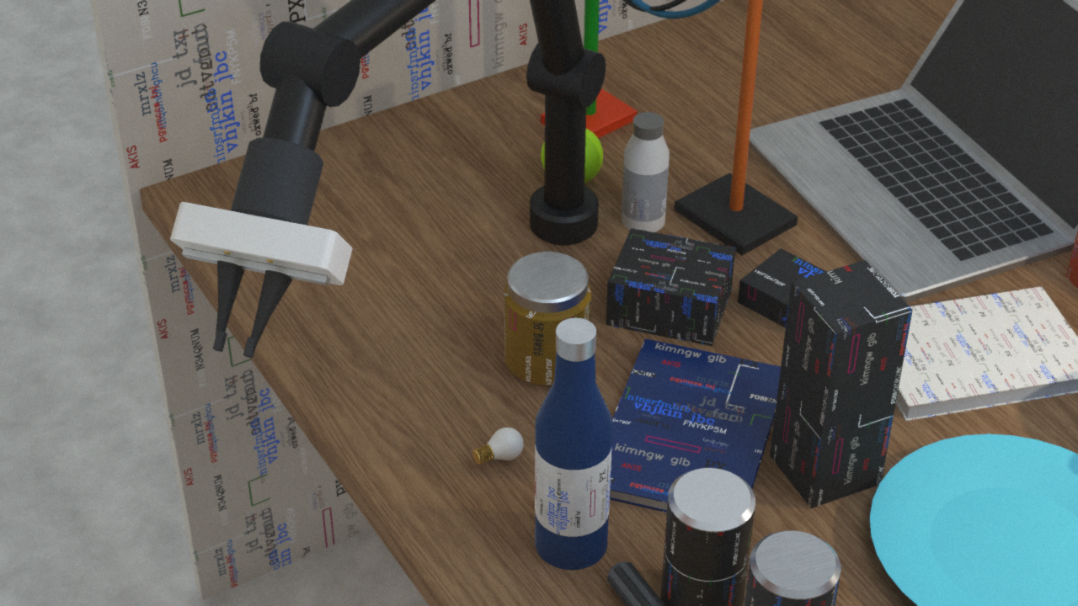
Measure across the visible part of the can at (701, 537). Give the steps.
True size: about 6.4 cm
Opposite edges: (665, 535), (750, 541)
Size in the image = sqrt((750 - 665)^2 + (541 - 535)^2) = 85 px
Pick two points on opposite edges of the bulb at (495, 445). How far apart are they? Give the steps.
True size: about 3.9 cm
Opposite edges: (477, 448), (522, 441)
Size in the image = sqrt((522 - 477)^2 + (448 - 441)^2) = 46 px
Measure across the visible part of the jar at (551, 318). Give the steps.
True size: about 7.5 cm
Opposite edges: (504, 318), (589, 318)
Size in the image = 589 - 504 = 85 px
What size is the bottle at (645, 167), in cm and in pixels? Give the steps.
True size: about 12.3 cm
Opposite edges: (642, 229), (649, 111)
Size in the image = sqrt((649 - 642)^2 + (229 - 111)^2) = 118 px
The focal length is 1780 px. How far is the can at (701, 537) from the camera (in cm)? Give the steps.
Depth = focal length * true size / size in the image = 1780 * 6.4 / 85 = 134.0 cm
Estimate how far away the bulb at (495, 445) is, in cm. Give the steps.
Depth = focal length * true size / size in the image = 1780 * 3.9 / 46 = 150.9 cm
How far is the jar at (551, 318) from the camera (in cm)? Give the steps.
Depth = focal length * true size / size in the image = 1780 * 7.5 / 85 = 157.1 cm
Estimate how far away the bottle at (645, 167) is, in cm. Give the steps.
Depth = focal length * true size / size in the image = 1780 * 12.3 / 118 = 185.5 cm
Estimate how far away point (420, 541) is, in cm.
146.6
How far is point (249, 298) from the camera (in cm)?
170.6
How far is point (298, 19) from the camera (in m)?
1.83
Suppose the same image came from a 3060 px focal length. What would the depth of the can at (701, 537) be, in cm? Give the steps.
Depth = focal length * true size / size in the image = 3060 * 6.4 / 85 = 230.4 cm
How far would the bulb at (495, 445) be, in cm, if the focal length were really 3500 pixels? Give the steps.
Depth = focal length * true size / size in the image = 3500 * 3.9 / 46 = 296.7 cm
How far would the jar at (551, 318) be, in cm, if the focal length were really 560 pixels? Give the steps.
Depth = focal length * true size / size in the image = 560 * 7.5 / 85 = 49.4 cm
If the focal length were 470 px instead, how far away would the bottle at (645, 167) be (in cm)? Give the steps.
Depth = focal length * true size / size in the image = 470 * 12.3 / 118 = 49.0 cm
